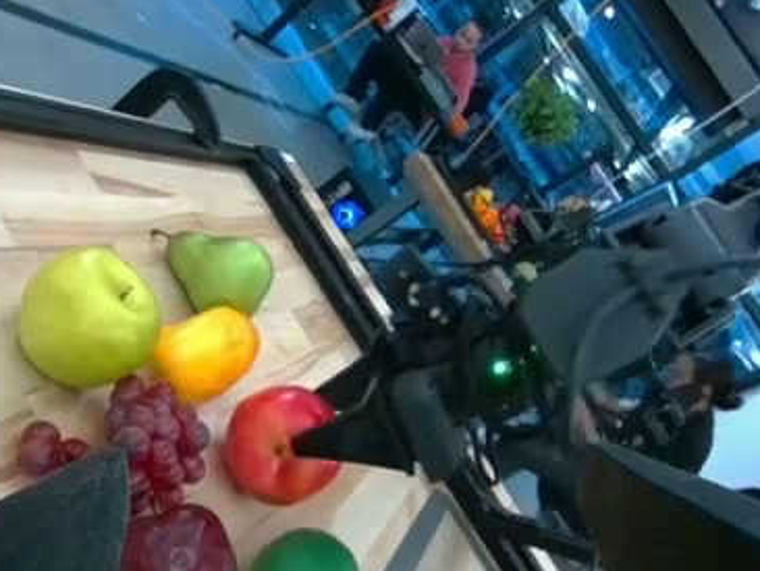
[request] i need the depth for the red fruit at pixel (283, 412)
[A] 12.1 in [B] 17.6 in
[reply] B
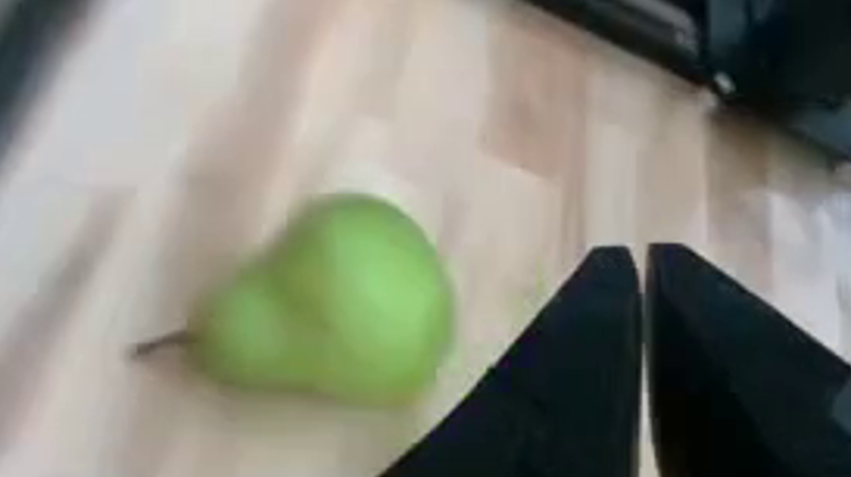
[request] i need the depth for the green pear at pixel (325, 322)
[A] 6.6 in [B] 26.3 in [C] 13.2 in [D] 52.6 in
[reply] C
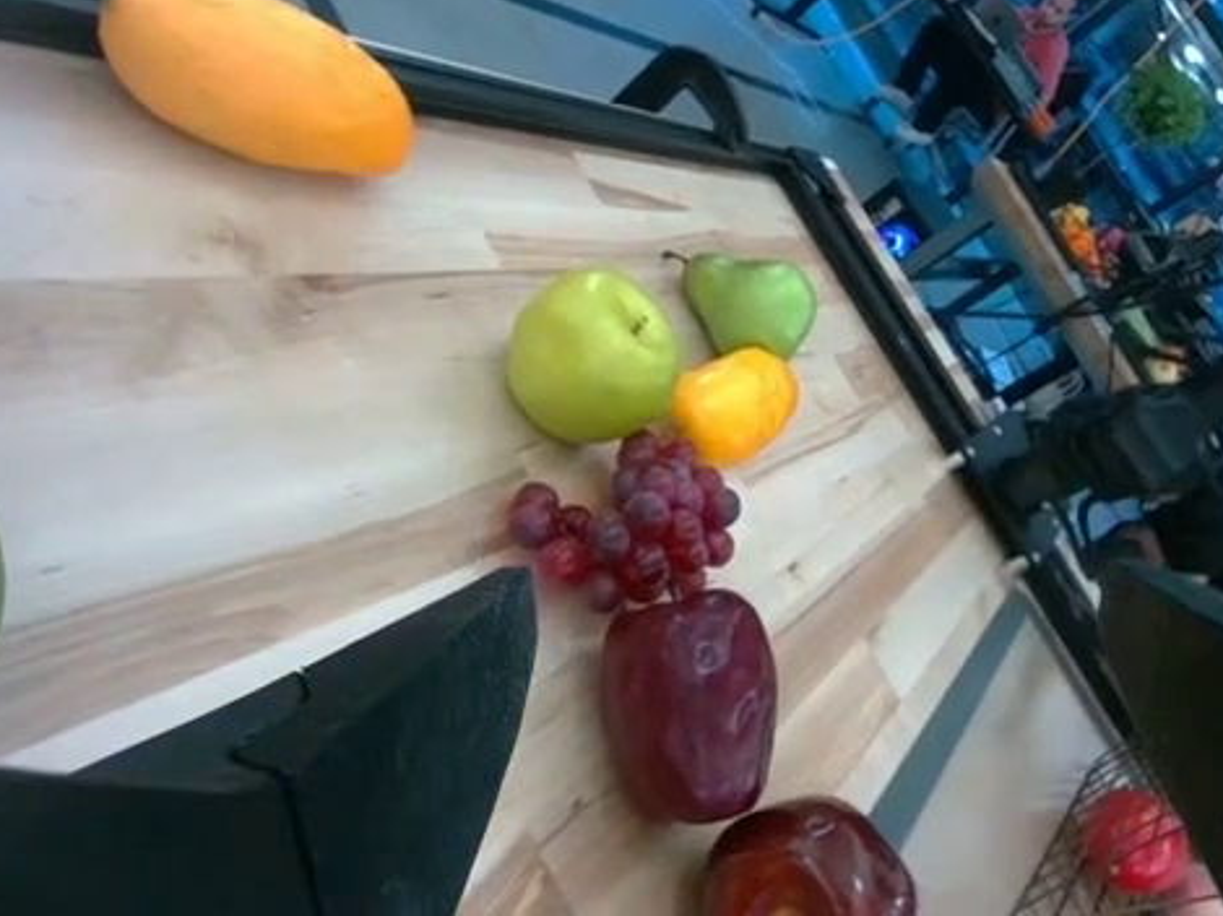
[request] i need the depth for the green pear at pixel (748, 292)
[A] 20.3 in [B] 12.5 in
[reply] A
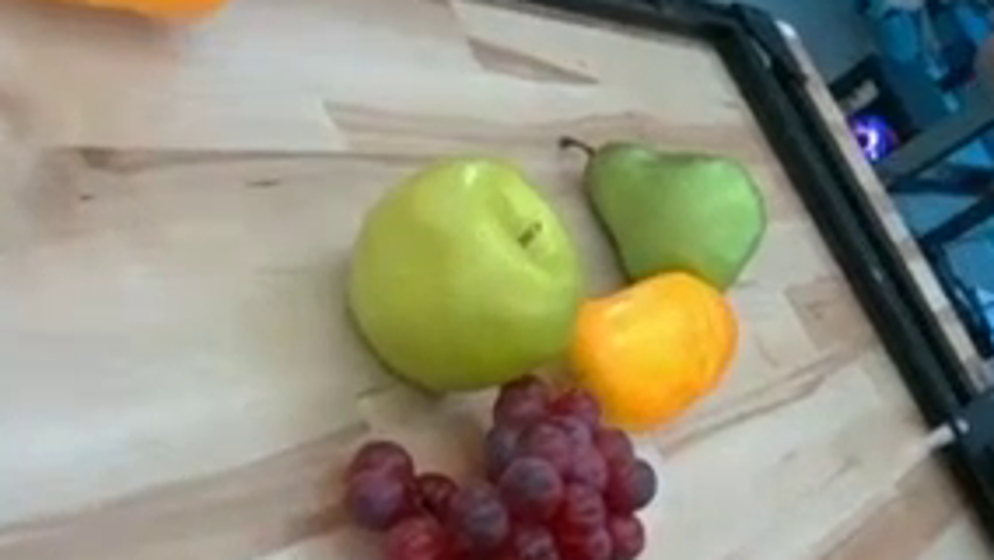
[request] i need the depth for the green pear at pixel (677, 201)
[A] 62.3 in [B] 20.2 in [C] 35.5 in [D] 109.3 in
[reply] B
